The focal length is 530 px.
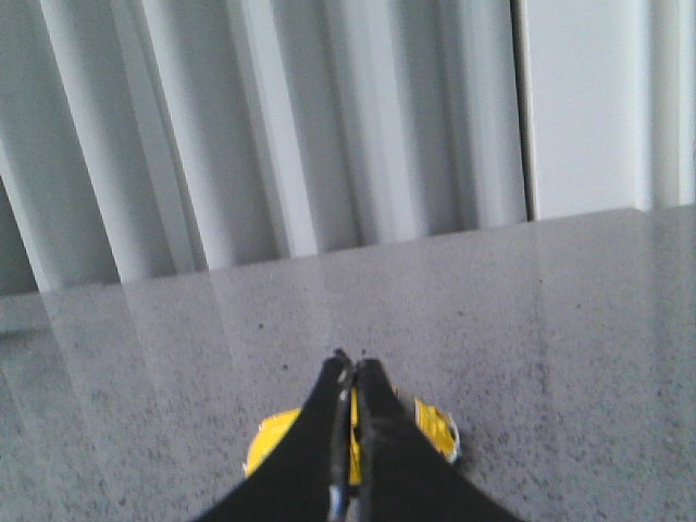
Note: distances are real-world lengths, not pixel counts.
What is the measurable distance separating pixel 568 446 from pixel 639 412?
48mm

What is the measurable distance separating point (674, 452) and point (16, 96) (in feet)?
2.464

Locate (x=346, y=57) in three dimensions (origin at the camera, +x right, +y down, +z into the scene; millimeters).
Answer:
(-7, -228, 634)

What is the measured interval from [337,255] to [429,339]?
10.73 inches

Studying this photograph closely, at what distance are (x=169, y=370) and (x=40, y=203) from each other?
0.405 m

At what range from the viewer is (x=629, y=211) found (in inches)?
24.43

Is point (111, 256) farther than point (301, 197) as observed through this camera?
Yes

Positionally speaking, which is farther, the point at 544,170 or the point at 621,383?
the point at 544,170

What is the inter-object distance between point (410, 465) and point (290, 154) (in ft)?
1.941

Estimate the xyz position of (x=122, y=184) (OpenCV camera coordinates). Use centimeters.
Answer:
(-28.9, -8.2, 67.4)

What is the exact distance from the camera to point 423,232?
659 mm

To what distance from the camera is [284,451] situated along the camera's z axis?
7.7cm

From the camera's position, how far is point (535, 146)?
61.9 centimetres

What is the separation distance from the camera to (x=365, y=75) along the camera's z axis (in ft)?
2.061

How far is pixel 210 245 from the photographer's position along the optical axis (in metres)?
0.686

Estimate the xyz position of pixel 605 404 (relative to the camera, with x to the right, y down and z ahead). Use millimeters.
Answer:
(138, 84, 292)

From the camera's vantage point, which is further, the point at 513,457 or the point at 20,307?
the point at 20,307

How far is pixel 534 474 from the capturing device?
25.0 cm

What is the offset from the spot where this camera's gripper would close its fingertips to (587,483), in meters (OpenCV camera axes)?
(0.105, 0.073, 0.123)

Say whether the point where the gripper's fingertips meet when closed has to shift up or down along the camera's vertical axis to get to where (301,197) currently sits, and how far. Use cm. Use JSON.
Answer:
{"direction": "up", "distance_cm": 9.6}

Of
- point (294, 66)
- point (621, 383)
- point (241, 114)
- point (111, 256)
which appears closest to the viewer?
point (621, 383)

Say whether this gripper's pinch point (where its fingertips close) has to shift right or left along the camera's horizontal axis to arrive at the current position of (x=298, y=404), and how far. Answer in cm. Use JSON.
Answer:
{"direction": "left", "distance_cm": 3.5}

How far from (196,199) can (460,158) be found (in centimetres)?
33.3

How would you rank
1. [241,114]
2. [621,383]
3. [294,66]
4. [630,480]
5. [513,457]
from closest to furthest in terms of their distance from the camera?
[630,480]
[513,457]
[621,383]
[294,66]
[241,114]

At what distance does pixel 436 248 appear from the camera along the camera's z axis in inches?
23.93

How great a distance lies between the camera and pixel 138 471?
0.303 meters

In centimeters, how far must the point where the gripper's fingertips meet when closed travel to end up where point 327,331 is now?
32.7
